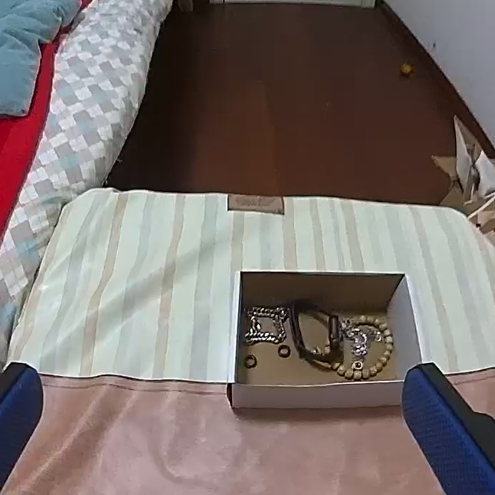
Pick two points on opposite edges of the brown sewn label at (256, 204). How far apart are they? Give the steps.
Real size ≈ 7.5 cm
Opposite edges: (228, 202), (283, 206)
Apparent size = sqrt((283 - 228)^2 + (206 - 202)^2) = 55 px
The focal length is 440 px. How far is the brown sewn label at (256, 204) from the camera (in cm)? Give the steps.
Depth = focal length * real size / apparent size = 440 * 7.5 / 55 = 60.0 cm
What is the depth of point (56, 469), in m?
0.365
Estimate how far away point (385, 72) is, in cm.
170.3
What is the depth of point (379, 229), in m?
0.555
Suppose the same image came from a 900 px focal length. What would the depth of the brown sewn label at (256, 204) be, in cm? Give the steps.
Depth = focal length * real size / apparent size = 900 * 7.5 / 55 = 122.7 cm
